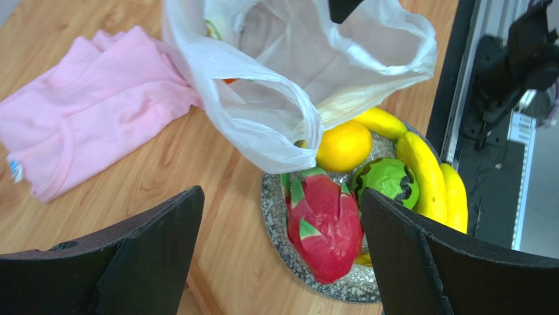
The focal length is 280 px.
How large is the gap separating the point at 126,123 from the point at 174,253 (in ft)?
1.168

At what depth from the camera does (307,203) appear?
1.049 ft

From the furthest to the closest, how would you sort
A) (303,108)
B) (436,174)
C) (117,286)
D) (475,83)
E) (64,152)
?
(475,83) > (64,152) > (436,174) > (303,108) > (117,286)

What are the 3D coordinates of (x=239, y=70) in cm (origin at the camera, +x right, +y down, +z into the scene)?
(-4.7, -9.7, 30.6)

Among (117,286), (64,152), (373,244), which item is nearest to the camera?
(117,286)

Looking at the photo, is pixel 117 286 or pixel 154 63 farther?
pixel 154 63

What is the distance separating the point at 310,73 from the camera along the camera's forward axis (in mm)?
460

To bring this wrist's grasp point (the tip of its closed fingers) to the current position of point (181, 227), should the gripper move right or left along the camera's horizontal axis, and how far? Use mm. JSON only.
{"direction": "left", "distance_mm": 42}

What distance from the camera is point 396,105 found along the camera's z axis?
1.499 ft

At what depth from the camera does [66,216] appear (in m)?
0.392

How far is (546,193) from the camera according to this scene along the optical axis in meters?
0.428

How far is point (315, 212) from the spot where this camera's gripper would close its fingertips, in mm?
172

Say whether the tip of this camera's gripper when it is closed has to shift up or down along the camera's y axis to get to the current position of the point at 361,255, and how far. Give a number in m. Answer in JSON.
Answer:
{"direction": "down", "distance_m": 0.109}

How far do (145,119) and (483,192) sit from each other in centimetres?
51.5

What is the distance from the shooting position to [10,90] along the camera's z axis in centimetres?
43.2

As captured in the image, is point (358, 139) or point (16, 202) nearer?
point (358, 139)

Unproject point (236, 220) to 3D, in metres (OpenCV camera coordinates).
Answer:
(-0.067, 0.085, 0.401)

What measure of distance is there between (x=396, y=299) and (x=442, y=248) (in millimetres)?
40

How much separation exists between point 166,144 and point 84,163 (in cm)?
11.1

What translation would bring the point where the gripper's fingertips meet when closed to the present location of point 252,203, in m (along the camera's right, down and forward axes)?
(-0.044, 0.043, 0.259)

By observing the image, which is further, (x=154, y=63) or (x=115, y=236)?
(x=154, y=63)

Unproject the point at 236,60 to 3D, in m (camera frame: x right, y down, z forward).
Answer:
(-0.052, -0.111, 0.315)

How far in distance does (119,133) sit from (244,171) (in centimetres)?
18.4

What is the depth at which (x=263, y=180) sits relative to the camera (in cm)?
39.3

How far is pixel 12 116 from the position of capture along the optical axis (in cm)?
39.9

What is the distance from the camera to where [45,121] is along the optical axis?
0.402 m

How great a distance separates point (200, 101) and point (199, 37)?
0.104 metres
